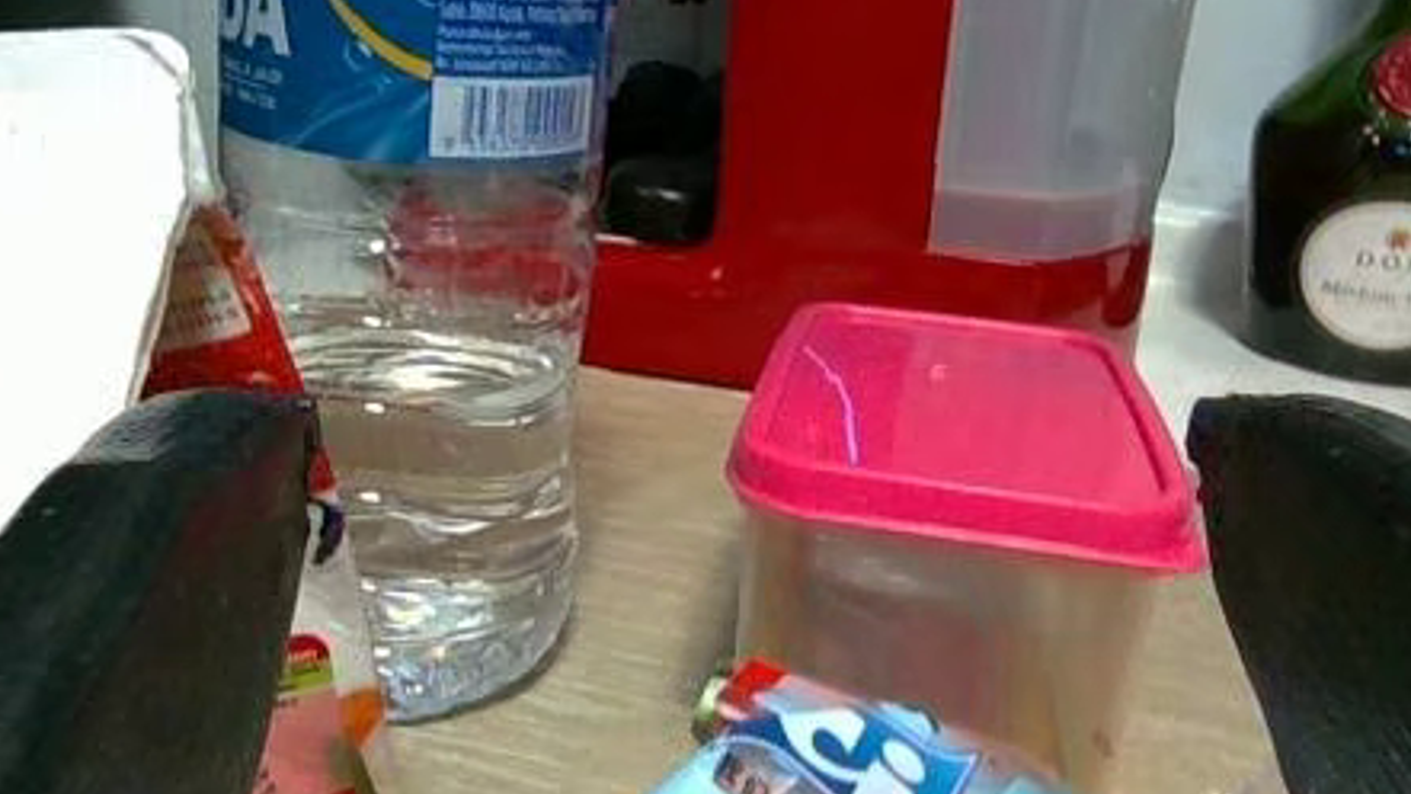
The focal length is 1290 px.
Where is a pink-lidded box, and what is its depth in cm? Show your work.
Location: (964, 491)
Endpoints: (744, 423), (1149, 590)
Span in pixels = sqrt((1149 - 744)^2 + (590 - 423)^2) = 438 px
True span: about 5.9 cm
Distance from the camera = focal length * true span / span in pixels = 1290 * 5.9 / 438 = 17.4 cm
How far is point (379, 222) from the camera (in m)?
0.190
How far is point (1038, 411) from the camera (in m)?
0.203
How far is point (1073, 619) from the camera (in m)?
0.171
